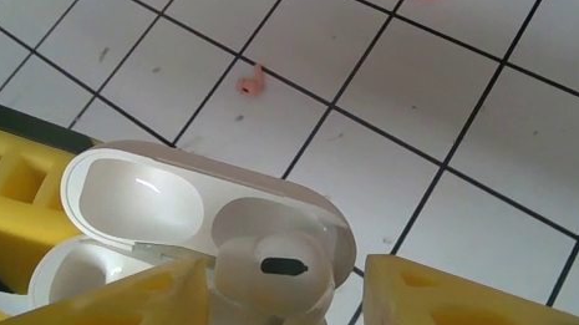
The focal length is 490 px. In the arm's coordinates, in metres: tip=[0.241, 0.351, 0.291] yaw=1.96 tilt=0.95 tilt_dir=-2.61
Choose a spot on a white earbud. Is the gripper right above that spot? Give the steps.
White earbud: at (275, 271)
Where the gripper would land: (284, 282)
Offset right in the image: about -0.001 m
Offset up in the image: about 0.003 m
Image right, in the arm's axes = (cos(yaw), sin(yaw)) = (cos(1.96), sin(1.96)) = (-0.379, 0.925)
Image up, in the arm's axes = (-sin(yaw), cos(yaw)) = (-0.925, -0.379)
Move = offset right * image right + offset up * image up = -0.001 * (-0.379, 0.925) + 0.003 * (-0.925, -0.379) = (-0.002, -0.002) m
Goal = tip + move = (0.241, 0.351) + (-0.002, -0.002) = (0.239, 0.349) m
Distance to move = sqrt((-0.002)^2 + (-0.002)^2) = 0.003 m
Lined up (within 0.02 m)? 0.003 < 0.02, so yes
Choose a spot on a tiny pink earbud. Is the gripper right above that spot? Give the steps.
Tiny pink earbud: at (249, 82)
Where the gripper would land: (284, 282)
Offset right in the image: about -0.081 m
Offset up in the image: about 0.198 m
Image right, in the arm's axes = (cos(yaw), sin(yaw)) = (cos(1.96), sin(1.96)) = (-0.379, 0.925)
Image up, in the arm's axes = (-sin(yaw), cos(yaw)) = (-0.925, -0.379)
Move = offset right * image right + offset up * image up = -0.081 * (-0.379, 0.925) + 0.198 * (-0.925, -0.379) = (-0.152, -0.150) m
Goal = tip + move = (0.241, 0.351) + (-0.152, -0.150) = (0.089, 0.201) m
Distance to move = sqrt((-0.152)^2 + (-0.150)^2) = 0.214 m
Lined up (within 0.02 m)? 0.214 >= 0.02, so no
